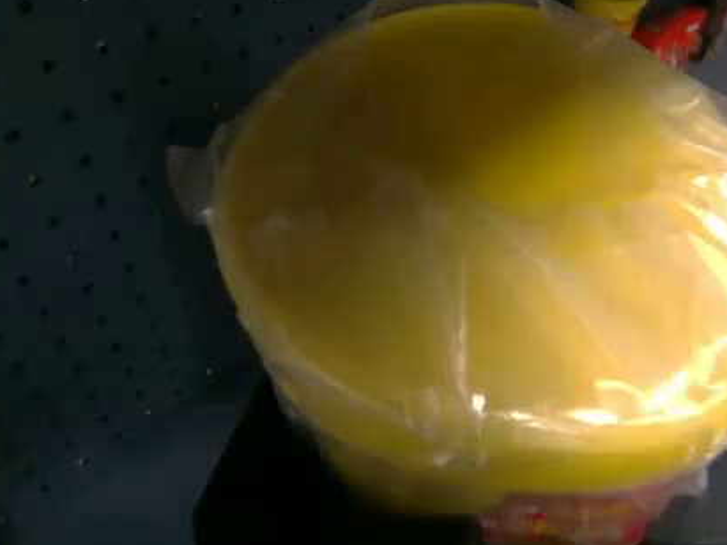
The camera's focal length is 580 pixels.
Checking: how far is the spot at pixel (87,337) from my camera right now in inches? Just the number.
=> 13.7
Checking: how far is the spot at pixel (107,441) from my camera right now in inches? Just the number.
=> 15.7
Checking: how far is the spot at pixel (704,55) from my camera right now in inches? Just the number.
=> 33.0
Checking: how far is the spot at pixel (130,386) from my camera right now in inches? Just the number.
=> 15.4
